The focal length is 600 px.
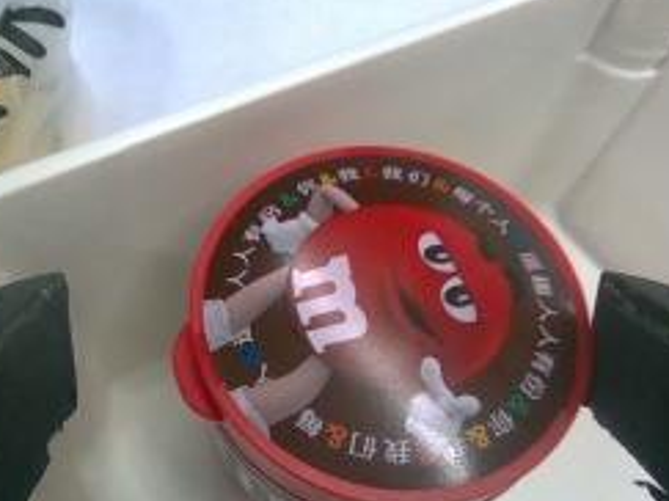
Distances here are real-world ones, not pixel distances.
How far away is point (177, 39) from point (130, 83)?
30 mm

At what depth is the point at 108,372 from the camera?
0.149 meters

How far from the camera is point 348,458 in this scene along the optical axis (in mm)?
83

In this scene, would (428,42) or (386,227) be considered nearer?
(386,227)

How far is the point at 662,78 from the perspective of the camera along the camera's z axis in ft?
0.544

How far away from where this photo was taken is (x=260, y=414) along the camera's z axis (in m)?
0.085

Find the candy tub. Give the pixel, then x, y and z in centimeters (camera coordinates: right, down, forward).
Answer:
[378, 337], at (0.6, 1.3, 9.1)

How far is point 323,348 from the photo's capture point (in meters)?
0.089

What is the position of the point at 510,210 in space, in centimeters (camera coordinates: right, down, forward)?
(3.0, -0.7, 10.7)

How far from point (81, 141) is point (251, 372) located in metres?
0.148

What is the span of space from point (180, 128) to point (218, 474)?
0.089 meters

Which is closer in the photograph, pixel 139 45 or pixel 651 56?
pixel 651 56

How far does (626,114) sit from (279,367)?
0.447 ft

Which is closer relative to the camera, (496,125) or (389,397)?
(389,397)

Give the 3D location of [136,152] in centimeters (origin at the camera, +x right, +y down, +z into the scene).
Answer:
(-3.5, -1.7, 10.3)

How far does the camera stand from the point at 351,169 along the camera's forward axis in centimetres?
11.0

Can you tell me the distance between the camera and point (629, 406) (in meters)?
0.085

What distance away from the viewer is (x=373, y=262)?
98 millimetres
